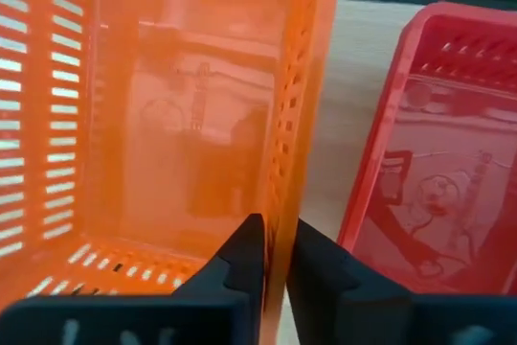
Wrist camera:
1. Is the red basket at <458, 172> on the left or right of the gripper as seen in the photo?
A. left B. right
B. right
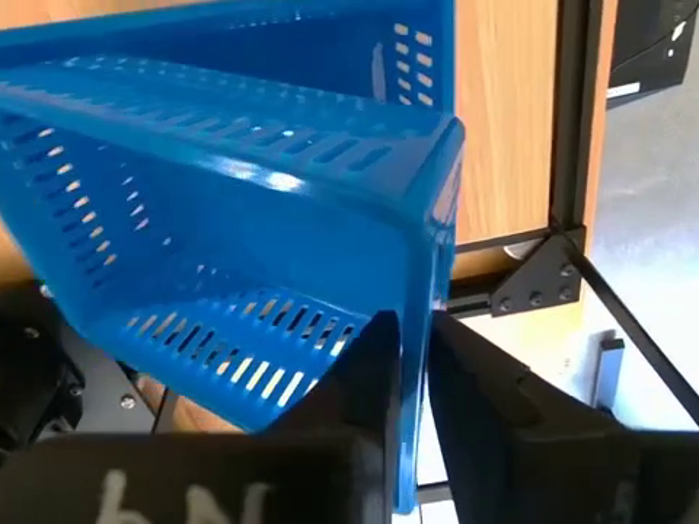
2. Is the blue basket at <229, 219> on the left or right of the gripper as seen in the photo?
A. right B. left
B. left
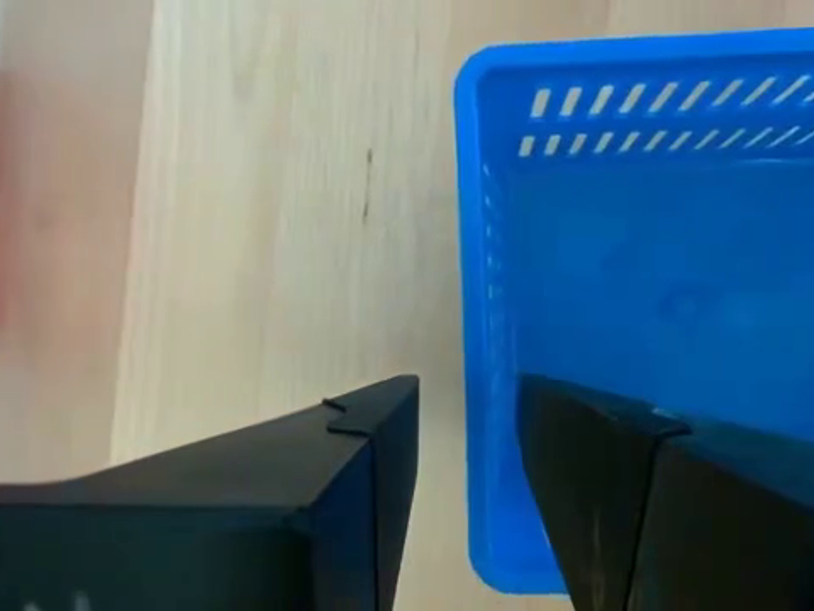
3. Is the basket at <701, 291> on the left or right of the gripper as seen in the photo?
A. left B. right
B. right
